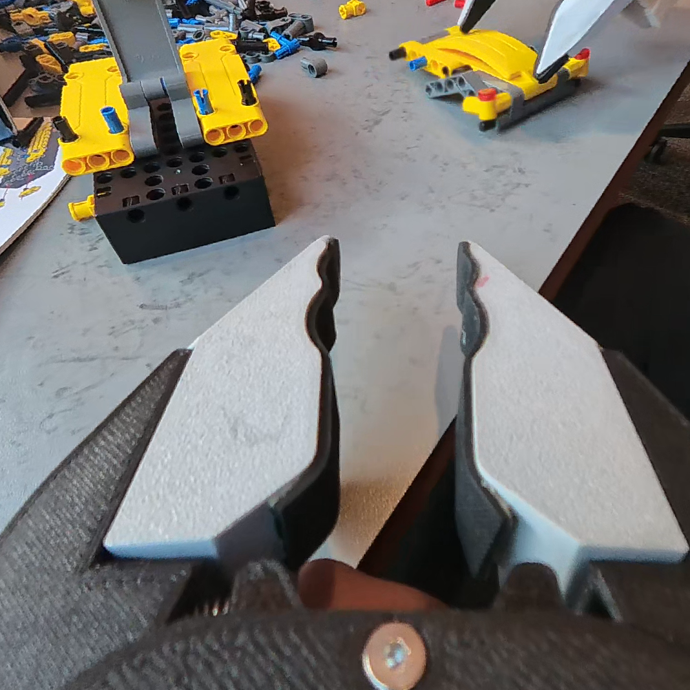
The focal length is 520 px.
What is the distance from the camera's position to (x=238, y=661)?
0.178 ft

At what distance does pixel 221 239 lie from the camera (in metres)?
0.201

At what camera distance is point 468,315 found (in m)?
0.104

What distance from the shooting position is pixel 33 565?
0.068 m

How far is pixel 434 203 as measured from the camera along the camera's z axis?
0.664ft

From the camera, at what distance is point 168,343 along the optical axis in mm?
177

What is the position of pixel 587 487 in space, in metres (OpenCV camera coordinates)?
(0.033, 0.019, 0.069)

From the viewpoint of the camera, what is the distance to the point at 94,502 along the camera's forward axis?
7.4cm

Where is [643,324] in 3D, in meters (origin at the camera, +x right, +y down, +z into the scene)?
(0.164, -0.012, 0.266)

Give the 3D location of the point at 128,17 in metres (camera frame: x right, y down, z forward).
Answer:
(-0.082, -0.127, 0.199)

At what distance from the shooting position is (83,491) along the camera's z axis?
0.076m

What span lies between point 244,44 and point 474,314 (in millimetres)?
250

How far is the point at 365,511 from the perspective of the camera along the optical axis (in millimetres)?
139
